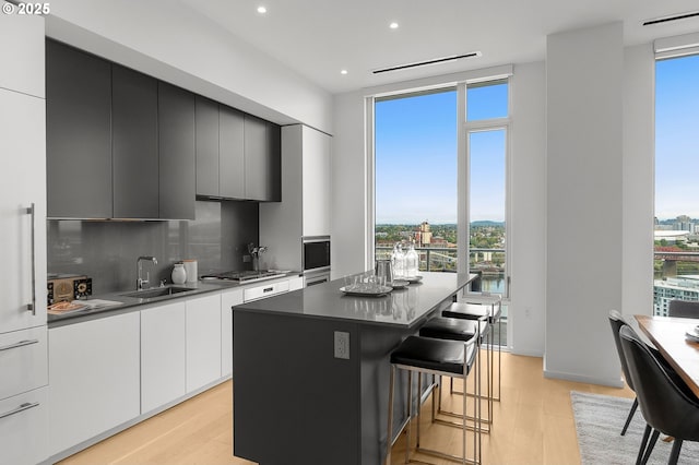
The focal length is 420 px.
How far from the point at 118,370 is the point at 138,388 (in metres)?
0.23

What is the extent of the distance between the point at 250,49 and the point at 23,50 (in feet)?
6.59

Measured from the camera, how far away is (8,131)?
2.16m

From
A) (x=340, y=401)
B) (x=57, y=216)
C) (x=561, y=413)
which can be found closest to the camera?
(x=340, y=401)

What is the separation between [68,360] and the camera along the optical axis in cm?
244

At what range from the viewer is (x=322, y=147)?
5.20 metres

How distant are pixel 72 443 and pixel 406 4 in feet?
12.3

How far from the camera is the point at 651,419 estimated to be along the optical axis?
6.48 ft

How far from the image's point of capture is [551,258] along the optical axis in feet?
12.7

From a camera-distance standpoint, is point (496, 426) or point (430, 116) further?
point (430, 116)

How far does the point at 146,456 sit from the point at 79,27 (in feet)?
8.52

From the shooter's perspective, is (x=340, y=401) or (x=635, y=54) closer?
(x=340, y=401)

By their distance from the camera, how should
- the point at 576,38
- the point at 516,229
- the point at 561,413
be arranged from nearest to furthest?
the point at 561,413, the point at 576,38, the point at 516,229

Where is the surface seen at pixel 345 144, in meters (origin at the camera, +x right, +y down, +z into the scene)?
(-0.05, -1.13, 5.37)

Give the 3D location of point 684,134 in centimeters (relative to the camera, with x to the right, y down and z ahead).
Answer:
(320, -94, 399)

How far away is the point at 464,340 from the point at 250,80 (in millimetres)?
2949

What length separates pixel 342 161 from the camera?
5391mm

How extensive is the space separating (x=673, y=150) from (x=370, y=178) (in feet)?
10.3

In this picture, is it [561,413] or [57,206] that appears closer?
[57,206]

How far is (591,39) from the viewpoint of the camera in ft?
12.1

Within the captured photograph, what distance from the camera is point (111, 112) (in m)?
2.96

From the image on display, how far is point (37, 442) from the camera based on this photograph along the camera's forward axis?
2273mm

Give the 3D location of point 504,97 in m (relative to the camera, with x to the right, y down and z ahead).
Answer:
(1.73, -1.51, 4.66)
